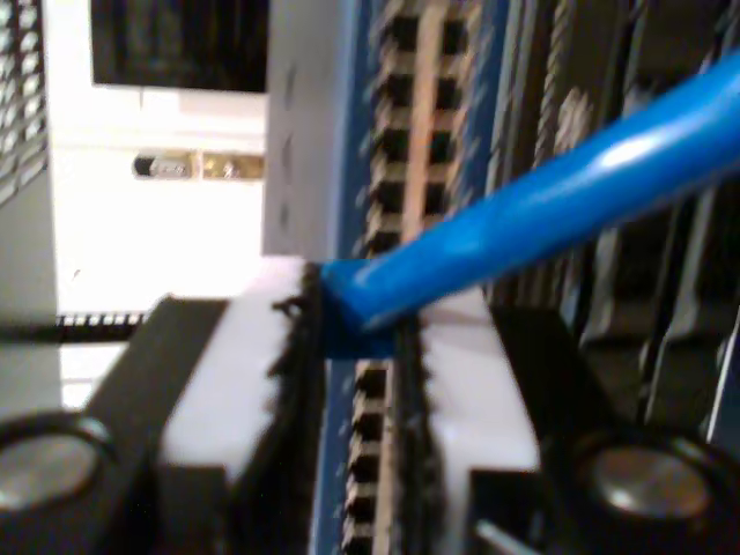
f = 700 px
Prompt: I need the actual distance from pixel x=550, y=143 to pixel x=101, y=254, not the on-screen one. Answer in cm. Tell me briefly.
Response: Around 249 cm, point to point.

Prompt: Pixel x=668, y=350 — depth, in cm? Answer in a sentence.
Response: I'd say 22 cm.

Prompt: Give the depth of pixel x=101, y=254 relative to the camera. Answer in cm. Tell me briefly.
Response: Approximately 247 cm.

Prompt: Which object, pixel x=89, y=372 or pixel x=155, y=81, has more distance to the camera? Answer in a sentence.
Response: Pixel x=89, y=372 is the farther one.

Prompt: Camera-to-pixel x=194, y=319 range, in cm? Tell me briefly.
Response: Somewhere near 8 cm.

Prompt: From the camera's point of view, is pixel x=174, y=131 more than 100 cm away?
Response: Yes.

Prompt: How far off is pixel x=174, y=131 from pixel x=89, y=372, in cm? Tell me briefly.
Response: About 102 cm apart.

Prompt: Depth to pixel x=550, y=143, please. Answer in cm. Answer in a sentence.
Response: Its depth is about 19 cm.

